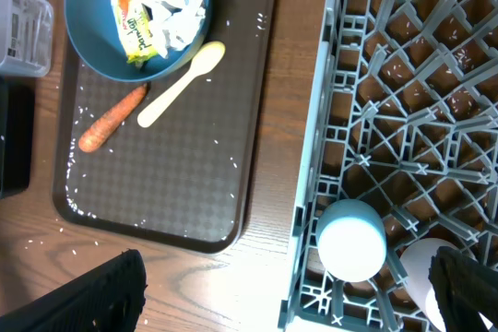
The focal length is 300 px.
1. whats the distance to the dark brown serving tray @ 157,188 from the gripper fingers
1: 22.3 inches 2: 14.7 inches 3: 33.8 inches
2
2. In the gripper's frame, what is the left/right and up/down move toward the spoon @ 209,54?
1: left 3.9 inches and up 1.5 inches 2: left 3.9 inches and down 1.5 inches 3: right 3.9 inches and up 1.5 inches 4: right 3.9 inches and down 1.5 inches
1
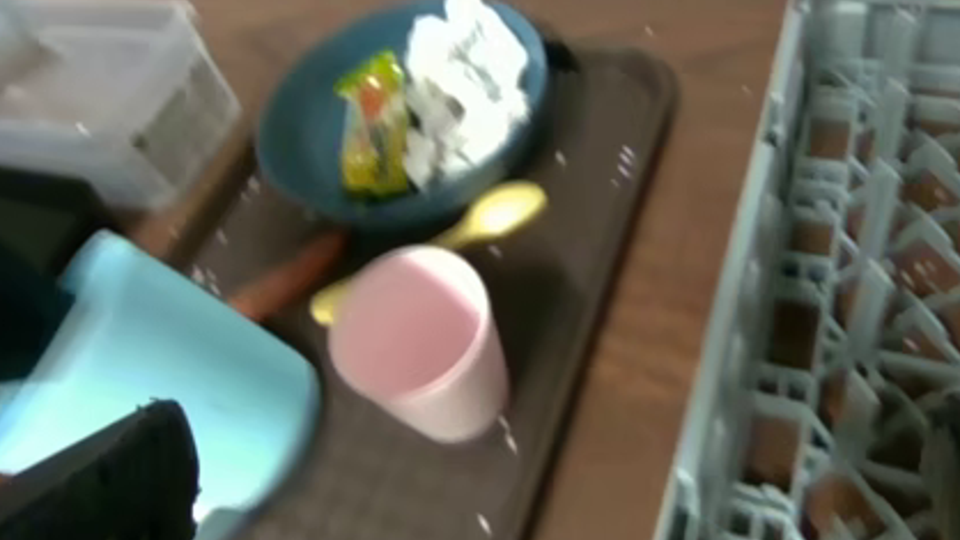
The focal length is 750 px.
3. whats the distance to the dark brown serving tray @ 398,515 from the gripper fingers
1: 6.4 inches 2: 12.4 inches
2
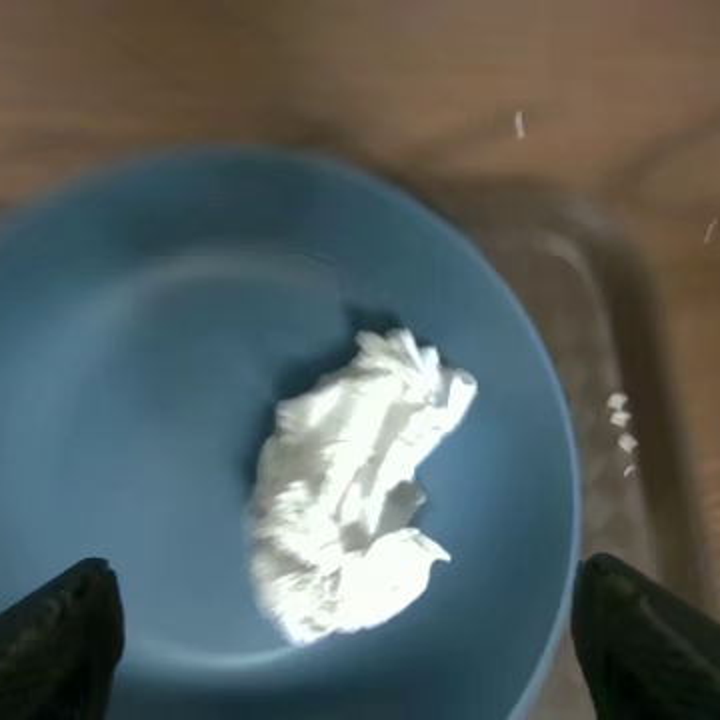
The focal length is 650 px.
4. whats the distance to the large blue bowl @ 89,357 from the gripper fingers
1: 5.9 inches 2: 12.3 inches 3: 8.5 inches
1
